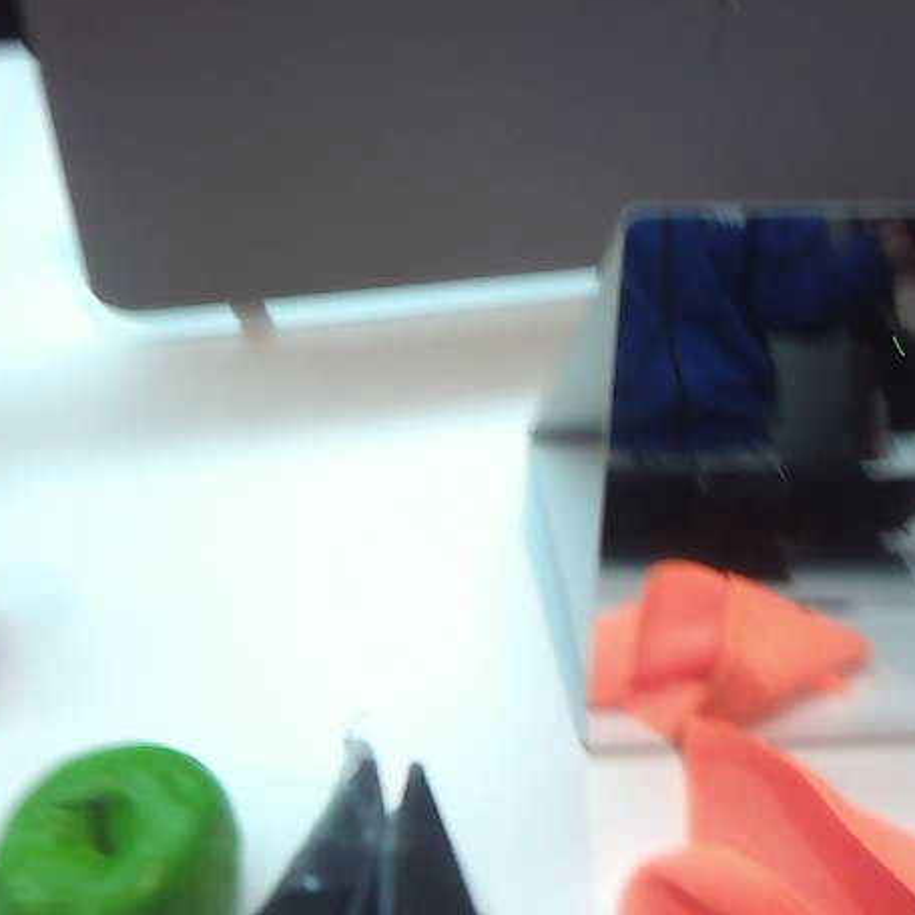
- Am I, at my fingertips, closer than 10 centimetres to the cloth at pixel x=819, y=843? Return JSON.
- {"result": false}
